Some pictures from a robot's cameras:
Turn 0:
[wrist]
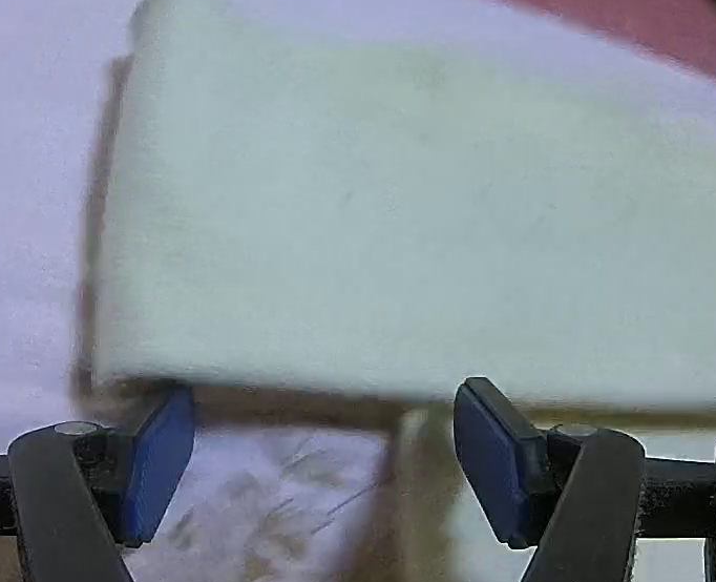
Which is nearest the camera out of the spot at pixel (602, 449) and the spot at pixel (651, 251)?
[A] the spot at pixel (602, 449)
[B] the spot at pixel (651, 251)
[A]

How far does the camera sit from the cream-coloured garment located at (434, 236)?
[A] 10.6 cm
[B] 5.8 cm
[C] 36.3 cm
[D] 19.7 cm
[D]

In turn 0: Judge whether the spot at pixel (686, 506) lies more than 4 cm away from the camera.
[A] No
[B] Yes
[B]

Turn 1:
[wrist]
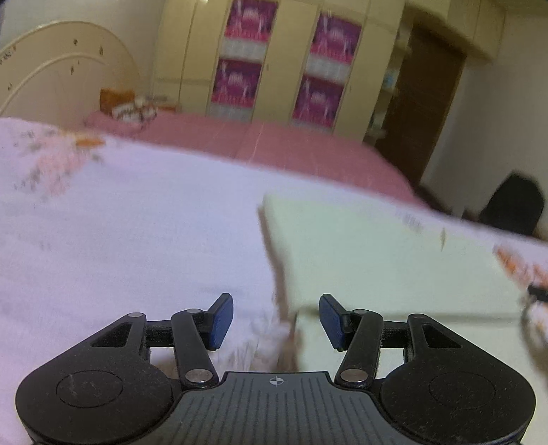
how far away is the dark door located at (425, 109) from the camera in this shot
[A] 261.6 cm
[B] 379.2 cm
[A]

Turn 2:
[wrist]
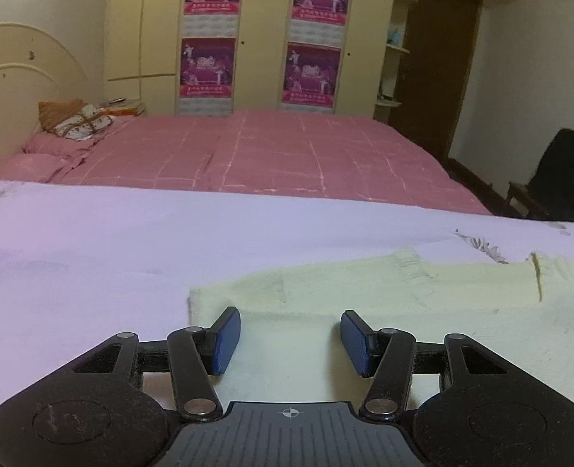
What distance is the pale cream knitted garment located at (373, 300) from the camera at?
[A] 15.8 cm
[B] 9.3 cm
[A]

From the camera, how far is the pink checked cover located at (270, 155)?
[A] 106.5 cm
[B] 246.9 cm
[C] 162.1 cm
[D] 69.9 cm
[A]

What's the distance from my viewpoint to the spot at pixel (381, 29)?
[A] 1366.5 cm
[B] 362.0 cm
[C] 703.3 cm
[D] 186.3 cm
[D]

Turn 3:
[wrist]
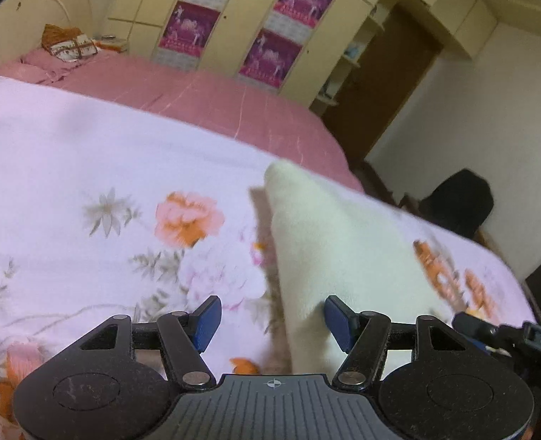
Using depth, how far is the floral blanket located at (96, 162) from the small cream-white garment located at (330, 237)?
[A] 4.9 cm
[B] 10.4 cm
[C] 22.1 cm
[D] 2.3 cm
[C]

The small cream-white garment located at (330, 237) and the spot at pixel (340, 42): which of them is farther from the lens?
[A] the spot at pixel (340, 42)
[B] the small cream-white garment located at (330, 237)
[A]

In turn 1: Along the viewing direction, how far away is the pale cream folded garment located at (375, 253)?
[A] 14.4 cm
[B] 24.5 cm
[B]

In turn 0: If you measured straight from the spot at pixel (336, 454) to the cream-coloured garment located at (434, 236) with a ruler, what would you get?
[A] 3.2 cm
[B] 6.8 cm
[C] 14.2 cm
[B]

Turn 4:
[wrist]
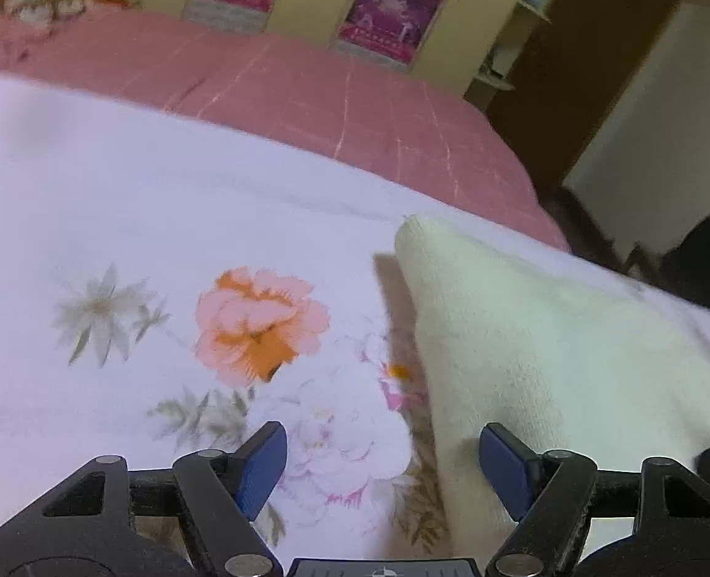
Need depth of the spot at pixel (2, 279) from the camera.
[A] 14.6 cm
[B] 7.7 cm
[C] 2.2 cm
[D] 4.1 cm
[A]

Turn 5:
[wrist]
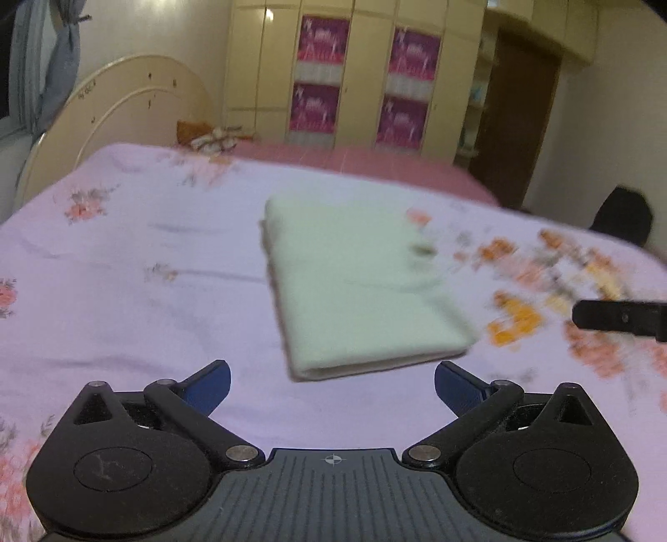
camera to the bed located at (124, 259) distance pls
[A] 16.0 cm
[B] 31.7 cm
[B]

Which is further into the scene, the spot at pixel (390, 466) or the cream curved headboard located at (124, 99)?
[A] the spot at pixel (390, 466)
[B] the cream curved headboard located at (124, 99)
[B]

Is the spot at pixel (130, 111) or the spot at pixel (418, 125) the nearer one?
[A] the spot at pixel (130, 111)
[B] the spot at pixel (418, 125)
[A]

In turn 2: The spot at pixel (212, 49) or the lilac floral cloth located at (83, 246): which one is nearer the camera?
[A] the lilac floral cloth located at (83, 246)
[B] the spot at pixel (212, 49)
[A]

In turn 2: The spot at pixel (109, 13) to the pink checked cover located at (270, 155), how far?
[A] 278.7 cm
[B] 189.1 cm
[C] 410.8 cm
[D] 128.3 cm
[B]

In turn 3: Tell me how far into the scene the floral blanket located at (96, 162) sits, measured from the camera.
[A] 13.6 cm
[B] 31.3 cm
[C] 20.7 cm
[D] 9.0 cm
[C]

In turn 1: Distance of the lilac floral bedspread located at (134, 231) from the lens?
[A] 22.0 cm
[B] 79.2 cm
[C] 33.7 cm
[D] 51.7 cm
[A]

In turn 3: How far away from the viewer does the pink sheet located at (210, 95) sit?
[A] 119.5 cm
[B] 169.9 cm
[A]

